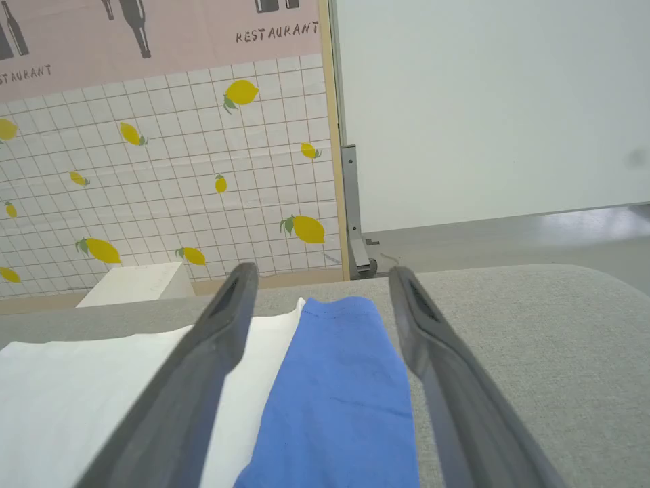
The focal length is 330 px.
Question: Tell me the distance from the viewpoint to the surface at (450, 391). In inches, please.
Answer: 2.5 inches

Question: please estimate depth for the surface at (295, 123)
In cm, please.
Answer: 76.5 centimetres

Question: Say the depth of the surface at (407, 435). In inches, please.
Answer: 8.9 inches

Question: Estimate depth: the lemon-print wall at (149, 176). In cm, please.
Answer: 82.0 centimetres

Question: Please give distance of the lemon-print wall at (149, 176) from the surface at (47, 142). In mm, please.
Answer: 254 millimetres

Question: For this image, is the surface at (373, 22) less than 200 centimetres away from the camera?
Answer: yes

